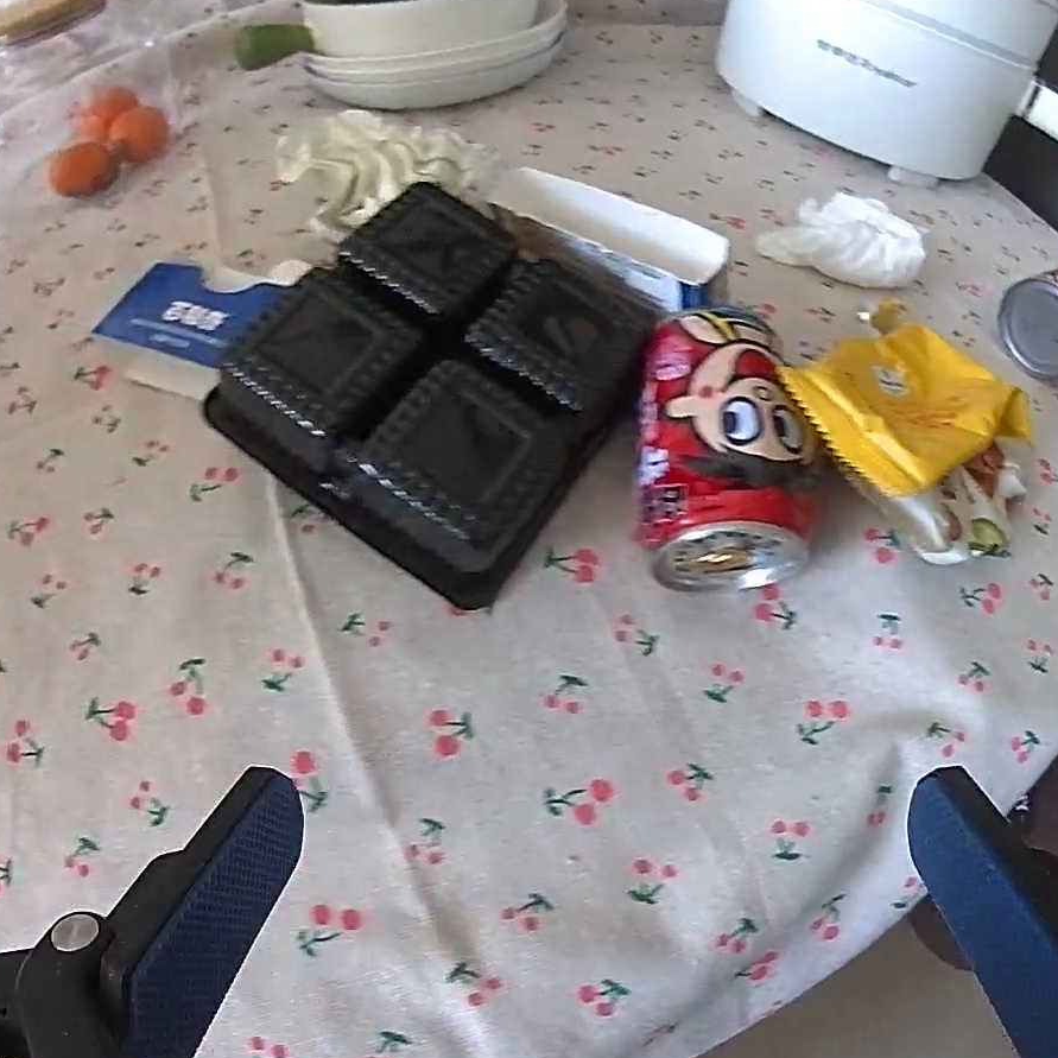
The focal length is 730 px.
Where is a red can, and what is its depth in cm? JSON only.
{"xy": [727, 453], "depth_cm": 20.8}
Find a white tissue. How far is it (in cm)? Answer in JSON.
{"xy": [846, 238], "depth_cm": 30.9}
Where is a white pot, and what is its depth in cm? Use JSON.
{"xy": [872, 29], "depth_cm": 33.4}
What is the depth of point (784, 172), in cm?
39.5
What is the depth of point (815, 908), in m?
0.199
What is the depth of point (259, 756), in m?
0.187
